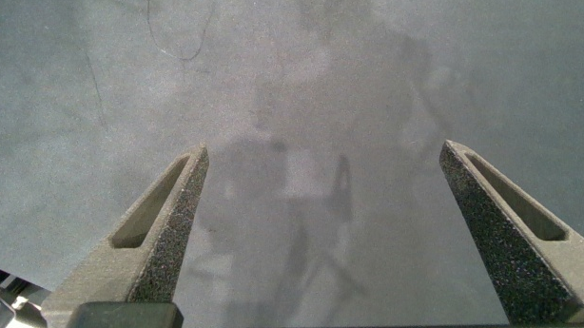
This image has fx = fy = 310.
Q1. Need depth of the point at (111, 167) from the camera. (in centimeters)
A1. 24.8 cm.

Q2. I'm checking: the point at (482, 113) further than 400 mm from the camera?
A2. No.

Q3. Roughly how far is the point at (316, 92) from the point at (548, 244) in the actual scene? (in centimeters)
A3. 20.8 cm.

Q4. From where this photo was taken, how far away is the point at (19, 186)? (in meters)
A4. 0.241 m.

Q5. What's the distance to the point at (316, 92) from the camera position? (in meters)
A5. 0.261 m.

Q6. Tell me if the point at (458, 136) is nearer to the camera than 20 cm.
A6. No.

